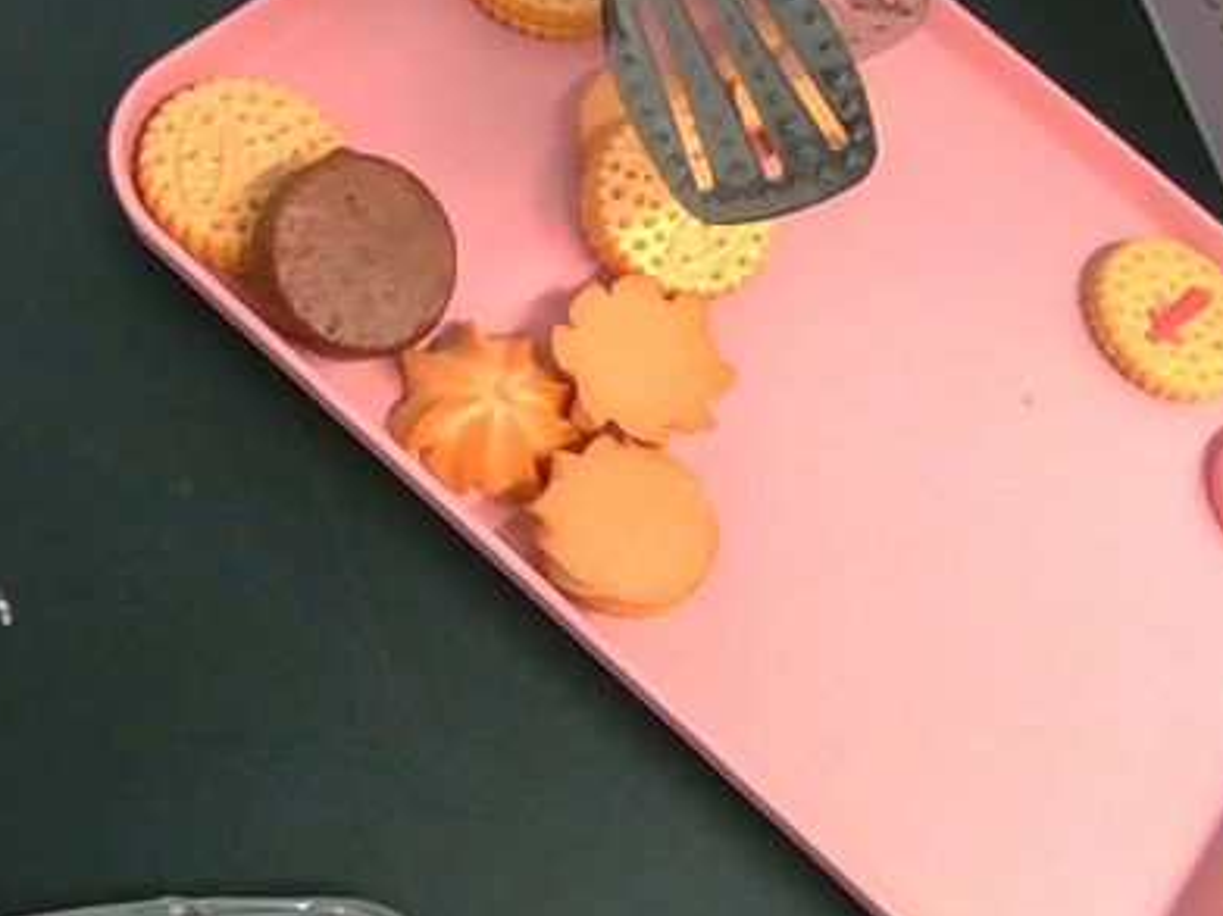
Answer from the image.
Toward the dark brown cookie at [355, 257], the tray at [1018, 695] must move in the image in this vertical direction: up.
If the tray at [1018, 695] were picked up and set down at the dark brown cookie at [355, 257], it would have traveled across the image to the left.
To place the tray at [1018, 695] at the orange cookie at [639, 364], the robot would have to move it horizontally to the left in the image.
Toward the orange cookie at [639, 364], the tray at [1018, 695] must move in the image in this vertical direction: up.
